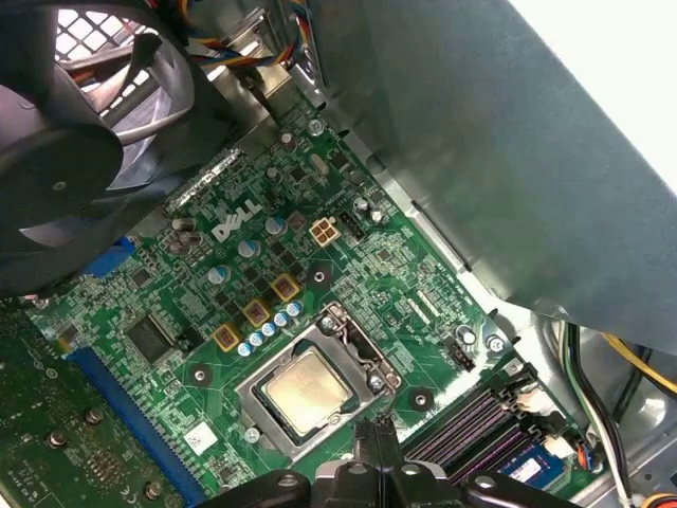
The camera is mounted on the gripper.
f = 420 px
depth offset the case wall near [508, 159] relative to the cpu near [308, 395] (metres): -0.105
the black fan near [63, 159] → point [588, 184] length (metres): 0.112
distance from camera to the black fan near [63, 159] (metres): 0.098
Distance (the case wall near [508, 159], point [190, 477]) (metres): 0.200
